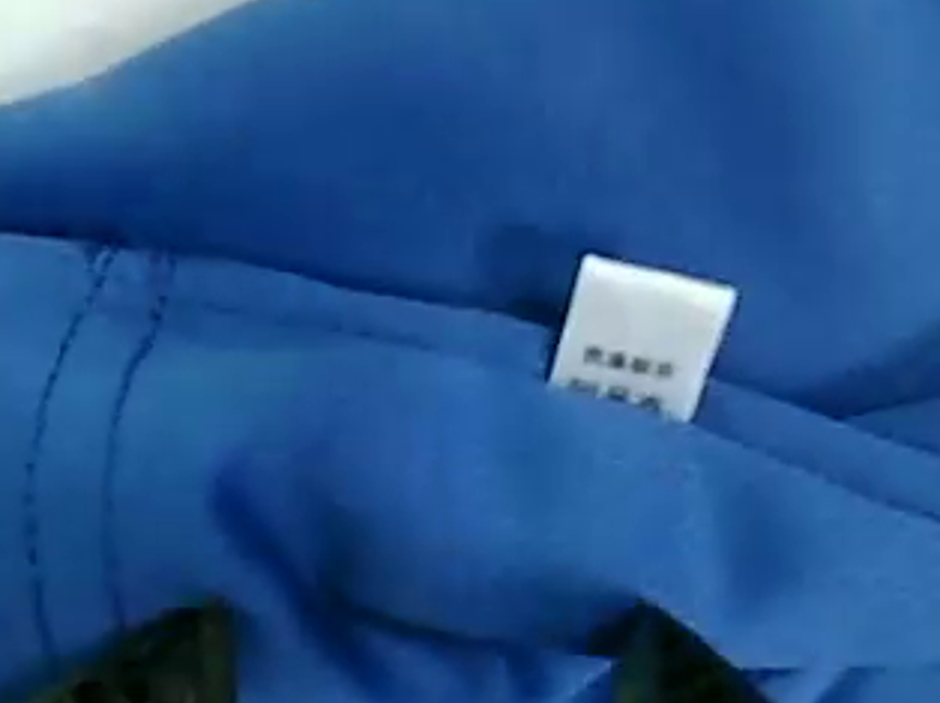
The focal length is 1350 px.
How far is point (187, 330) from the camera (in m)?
0.13
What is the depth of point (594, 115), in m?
0.13
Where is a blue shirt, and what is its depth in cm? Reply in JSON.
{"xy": [899, 106], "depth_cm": 12.8}
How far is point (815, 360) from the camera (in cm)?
13.8
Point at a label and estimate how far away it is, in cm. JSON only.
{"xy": [645, 336], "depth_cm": 13.2}
